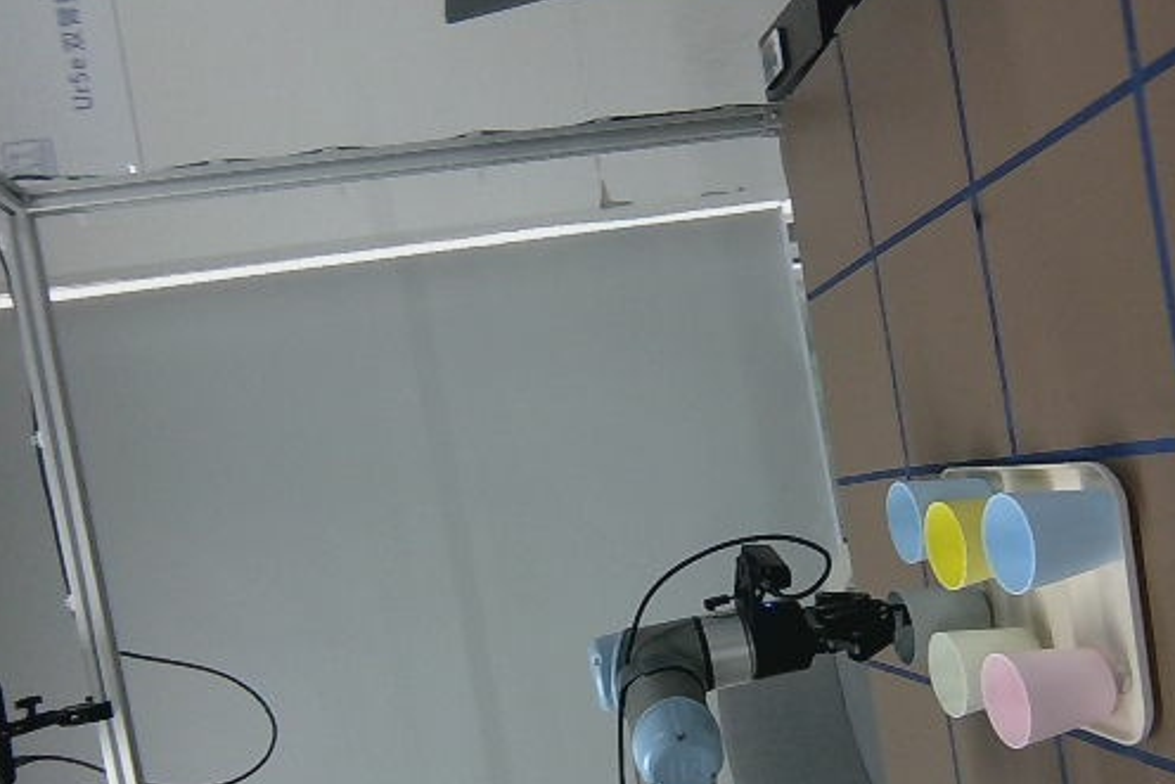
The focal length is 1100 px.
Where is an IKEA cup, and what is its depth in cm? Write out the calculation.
Pixel: (1038, 692)
Edge pixels: (985, 708), (1109, 667)
Size in the image = sqrt((1109 - 985)**2 + (708 - 667)**2) = 131 px
Physical size ~ 10.0 cm
Depth = focal length * physical size / size in the image = 1100 * 10.0 / 131 = 84.0 cm
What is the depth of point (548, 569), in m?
2.54
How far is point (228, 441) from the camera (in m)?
2.44
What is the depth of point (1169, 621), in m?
0.79
